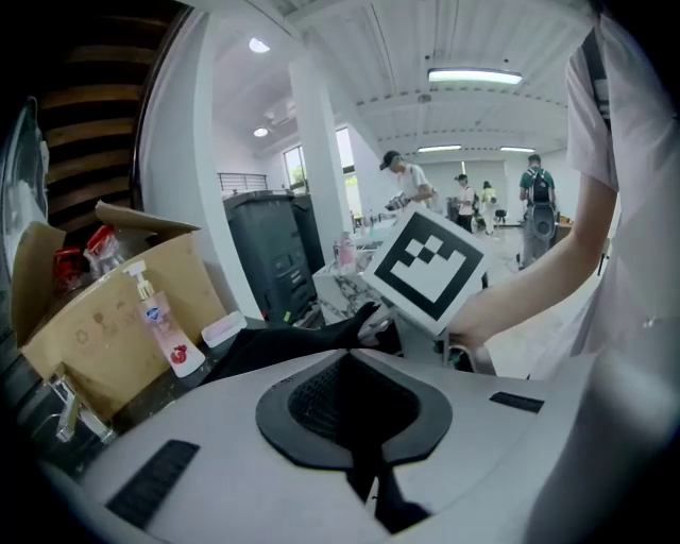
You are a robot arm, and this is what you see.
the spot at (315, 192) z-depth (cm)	121
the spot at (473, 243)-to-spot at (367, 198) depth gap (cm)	511
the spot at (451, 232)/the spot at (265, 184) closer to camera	spot at (451, 232)
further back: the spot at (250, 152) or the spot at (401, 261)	spot at (250, 152)
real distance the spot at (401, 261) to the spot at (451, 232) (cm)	4
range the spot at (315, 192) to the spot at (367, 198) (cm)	451
